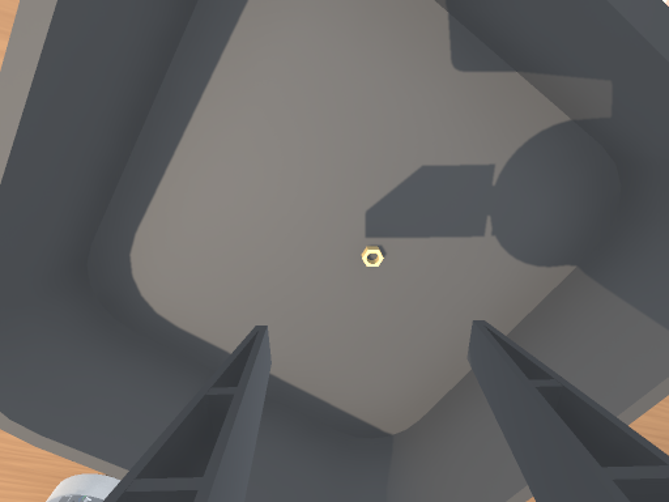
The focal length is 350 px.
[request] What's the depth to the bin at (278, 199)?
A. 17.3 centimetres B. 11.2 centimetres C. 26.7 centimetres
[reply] A. 17.3 centimetres
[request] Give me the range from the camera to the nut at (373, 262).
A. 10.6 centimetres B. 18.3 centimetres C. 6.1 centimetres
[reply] B. 18.3 centimetres
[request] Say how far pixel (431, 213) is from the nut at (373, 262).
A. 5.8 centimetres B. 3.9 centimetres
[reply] B. 3.9 centimetres
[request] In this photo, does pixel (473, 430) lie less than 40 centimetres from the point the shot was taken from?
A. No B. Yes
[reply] B. Yes
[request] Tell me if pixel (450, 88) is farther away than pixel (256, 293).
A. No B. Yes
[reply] A. No
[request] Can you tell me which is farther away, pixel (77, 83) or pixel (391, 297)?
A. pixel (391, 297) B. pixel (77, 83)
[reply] A. pixel (391, 297)
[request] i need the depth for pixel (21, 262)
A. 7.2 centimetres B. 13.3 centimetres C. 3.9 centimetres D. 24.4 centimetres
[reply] B. 13.3 centimetres
